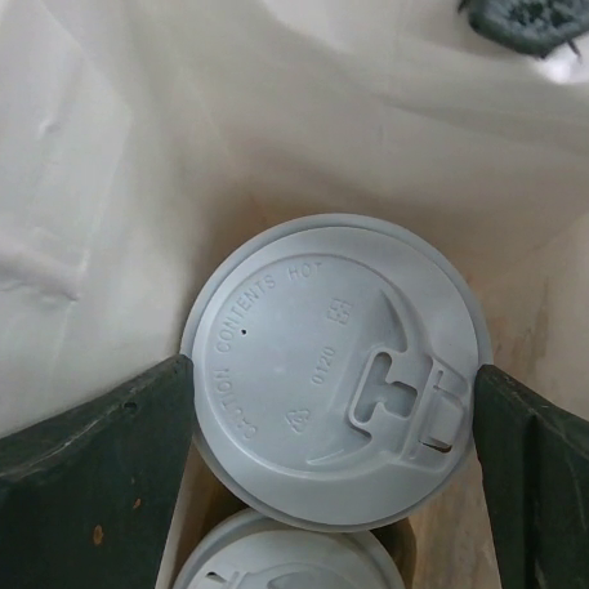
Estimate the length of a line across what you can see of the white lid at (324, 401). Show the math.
Actual size ≈ 8.1 cm
Edge pixels: (297, 524), (366, 218)
Size in the image = √((366 − 297)² + (524 − 218)²) = 314 px
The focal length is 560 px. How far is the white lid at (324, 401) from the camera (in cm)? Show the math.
Distance = focal length × actual size / size in the image = 560 × 8.1 / 314 = 14.4 cm
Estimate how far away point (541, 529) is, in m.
0.092
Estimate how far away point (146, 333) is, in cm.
13.6
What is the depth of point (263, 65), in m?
0.130
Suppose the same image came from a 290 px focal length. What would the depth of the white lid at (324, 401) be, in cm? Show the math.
Distance = focal length × actual size / size in the image = 290 × 8.1 / 314 = 7.5 cm
